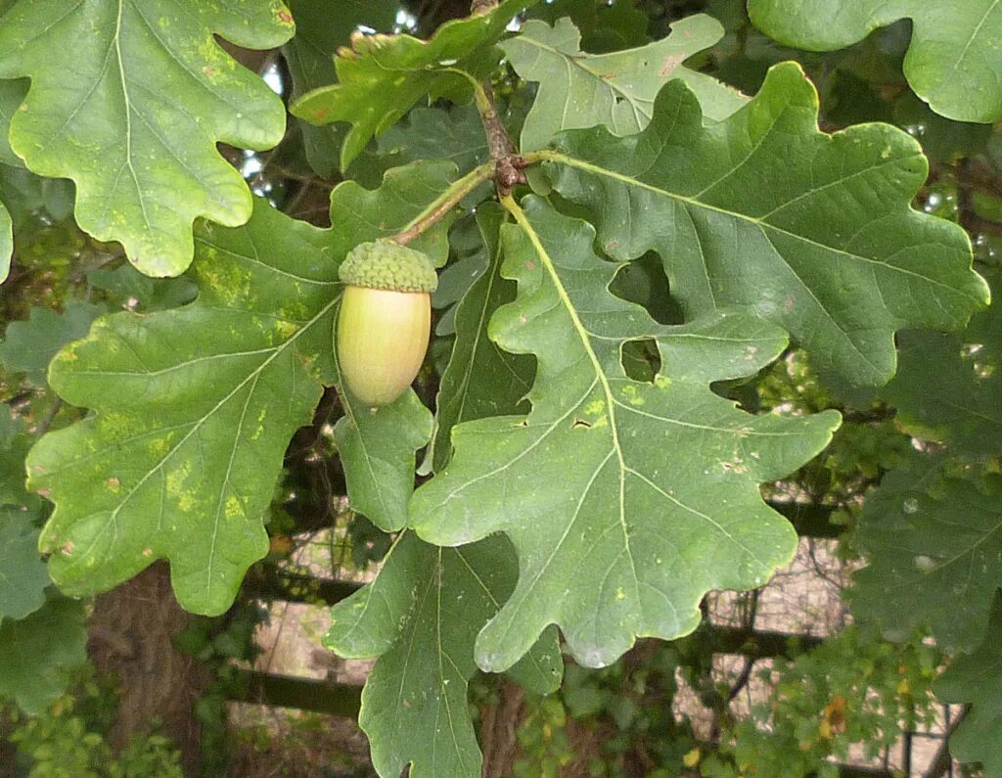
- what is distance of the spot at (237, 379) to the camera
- 9.9 inches
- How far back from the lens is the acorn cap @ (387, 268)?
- 9.7 inches
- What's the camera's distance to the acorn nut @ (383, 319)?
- 9.6 inches
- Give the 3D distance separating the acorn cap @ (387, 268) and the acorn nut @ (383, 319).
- 0.4 inches
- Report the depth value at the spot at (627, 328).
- 9.9 inches
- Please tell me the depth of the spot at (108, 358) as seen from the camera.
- 9.4 inches
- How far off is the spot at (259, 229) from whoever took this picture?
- 9.8 inches
